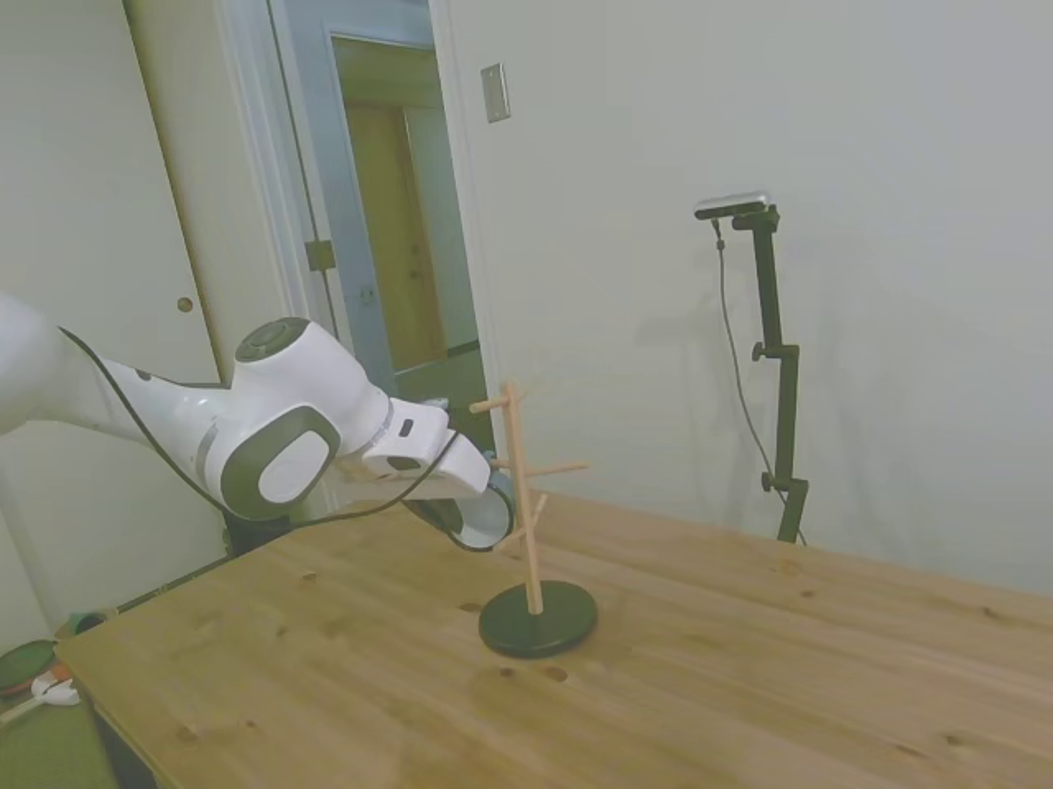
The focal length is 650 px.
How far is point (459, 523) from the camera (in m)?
0.799
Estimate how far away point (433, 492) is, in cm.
70.7
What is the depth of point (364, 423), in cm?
62.7
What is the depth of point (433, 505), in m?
0.749
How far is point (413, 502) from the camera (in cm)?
75.4
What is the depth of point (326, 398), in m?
0.590
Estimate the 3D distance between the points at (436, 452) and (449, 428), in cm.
3.8
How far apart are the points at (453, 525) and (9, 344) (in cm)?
48.2
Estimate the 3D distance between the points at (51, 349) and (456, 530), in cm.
46.7
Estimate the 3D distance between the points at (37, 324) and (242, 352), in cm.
16.0
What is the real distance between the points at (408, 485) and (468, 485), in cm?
7.8
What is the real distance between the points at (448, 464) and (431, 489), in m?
0.067
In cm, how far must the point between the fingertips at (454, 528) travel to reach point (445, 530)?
1.8
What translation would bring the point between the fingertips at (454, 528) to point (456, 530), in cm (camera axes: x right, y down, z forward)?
0.4, -0.2, -1.8
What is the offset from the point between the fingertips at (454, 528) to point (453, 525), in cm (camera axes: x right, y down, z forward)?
0.1, -1.0, -2.7
